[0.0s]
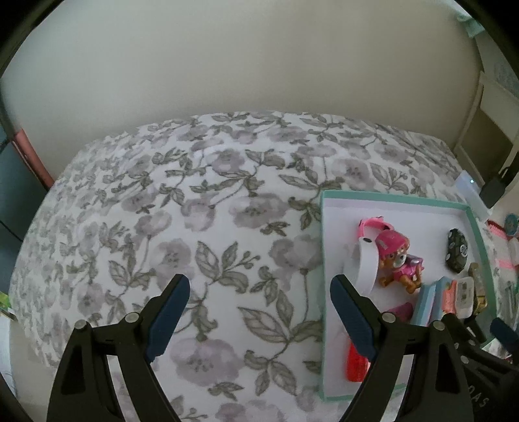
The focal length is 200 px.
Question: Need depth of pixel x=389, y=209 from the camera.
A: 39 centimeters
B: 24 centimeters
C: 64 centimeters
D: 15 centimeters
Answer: B: 24 centimeters

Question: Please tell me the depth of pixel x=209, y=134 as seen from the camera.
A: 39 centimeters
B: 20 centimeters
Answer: A: 39 centimeters

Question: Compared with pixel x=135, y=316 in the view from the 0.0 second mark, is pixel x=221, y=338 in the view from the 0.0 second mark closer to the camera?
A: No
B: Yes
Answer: A: No

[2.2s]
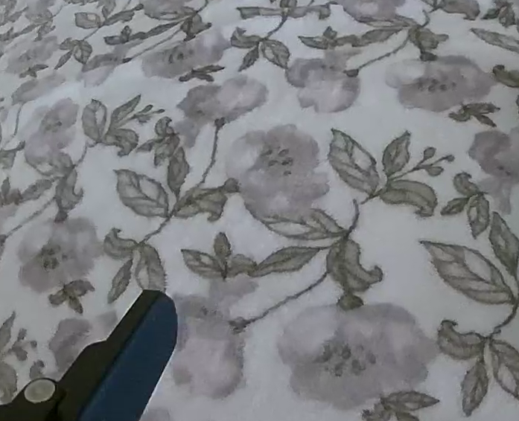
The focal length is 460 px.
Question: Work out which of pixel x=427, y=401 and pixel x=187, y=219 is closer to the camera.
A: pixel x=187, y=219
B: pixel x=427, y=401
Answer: B: pixel x=427, y=401

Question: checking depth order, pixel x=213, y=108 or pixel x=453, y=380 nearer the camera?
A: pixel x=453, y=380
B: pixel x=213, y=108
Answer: A: pixel x=453, y=380

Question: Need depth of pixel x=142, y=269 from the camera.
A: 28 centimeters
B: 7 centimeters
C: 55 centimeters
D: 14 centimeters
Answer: A: 28 centimeters

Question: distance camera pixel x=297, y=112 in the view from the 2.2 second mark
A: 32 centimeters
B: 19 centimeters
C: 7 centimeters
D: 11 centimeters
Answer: A: 32 centimeters

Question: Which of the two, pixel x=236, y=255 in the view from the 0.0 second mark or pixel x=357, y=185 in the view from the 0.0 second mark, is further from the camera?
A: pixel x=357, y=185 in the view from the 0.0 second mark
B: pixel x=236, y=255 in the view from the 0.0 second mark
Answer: A: pixel x=357, y=185 in the view from the 0.0 second mark

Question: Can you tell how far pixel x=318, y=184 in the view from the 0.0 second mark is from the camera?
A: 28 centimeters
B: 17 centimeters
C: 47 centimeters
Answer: A: 28 centimeters

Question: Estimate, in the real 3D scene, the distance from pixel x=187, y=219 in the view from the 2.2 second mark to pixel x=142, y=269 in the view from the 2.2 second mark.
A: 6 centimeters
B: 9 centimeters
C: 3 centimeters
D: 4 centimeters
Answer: D: 4 centimeters

